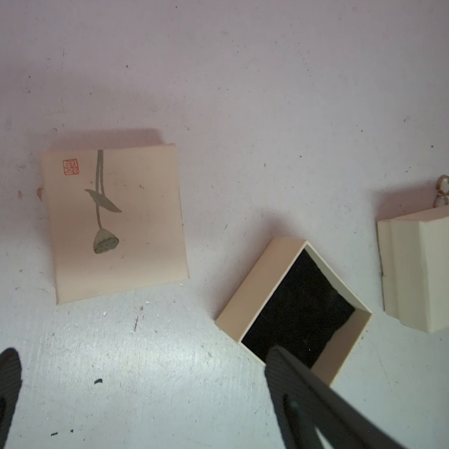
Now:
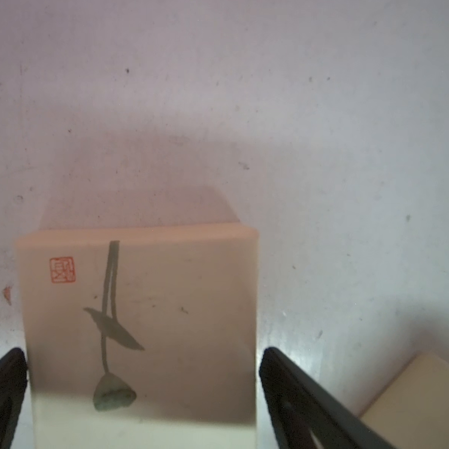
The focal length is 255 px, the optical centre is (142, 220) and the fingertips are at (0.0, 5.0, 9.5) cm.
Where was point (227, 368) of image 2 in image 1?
[168, 220]
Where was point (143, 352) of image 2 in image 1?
[121, 213]
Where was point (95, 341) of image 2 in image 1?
[92, 209]
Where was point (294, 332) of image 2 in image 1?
[213, 224]
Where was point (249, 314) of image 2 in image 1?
[176, 188]
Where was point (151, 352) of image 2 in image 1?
[125, 212]
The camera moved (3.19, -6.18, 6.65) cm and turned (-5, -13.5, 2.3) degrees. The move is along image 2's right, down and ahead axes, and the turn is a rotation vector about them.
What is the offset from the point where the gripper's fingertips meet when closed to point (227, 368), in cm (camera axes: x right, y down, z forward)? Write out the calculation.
Same point in image 1: (168, 220)
Lens distortion: small
Corrected for the turn = (168, 220) rotated by (5, 13.5, -2.3) degrees = (231, 195)
Parallax in y = 195 − 368 = -173 px
Pixels from centre = 195 − 220 = -25 px
Depth = (focal length × move down − pixels from centre × move ahead) / parallax = (255 × (-6.18) − (-25) × 6.65) / (-173) = (-1575.9 − (-166.25)) / (-173) = -1409.65 / (-173) = 8.1 cm
Right of the camera ≈ 2.7 cm
Down from the camera ≈ 4.4 cm
From the fingertips = (right, down, depth) − fingertips = (2.7, 4.4, 8.1) − (0.0, 5.0, 9.5) = (2.7, -0.6, -1.4) cm
Would the fingertips close on that exact spot? maybe
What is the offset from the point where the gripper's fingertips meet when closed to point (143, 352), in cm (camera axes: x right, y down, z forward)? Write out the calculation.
Same point in image 1: (121, 213)
Lens distortion: small
Corrected for the turn = (121, 213) rotated by (5, 13.5, -2.3) degrees = (181, 190)
Parallax in y = 190 − 352 = -162 px
Pixels from centre = 190 − 220 = -30 px
Depth = (focal length × move down − pixels from centre × move ahead) / parallax = (255 × (-6.18) − (-30) × 6.65) / (-162) = (-1575.9 − (-199.5)) / (-162) = -1376.4 / (-162) = 8.5 cm
Right of the camera ≈ 0.0 cm
Down from the camera ≈ 4.2 cm
From the fingertips = (right, down, depth) − fingertips = (0.0, 4.2, 8.5) − (0.0, 5.0, 9.5) = (0.0, -0.8, -1.0) cm
Would the fingertips close on that exact spot? maybe
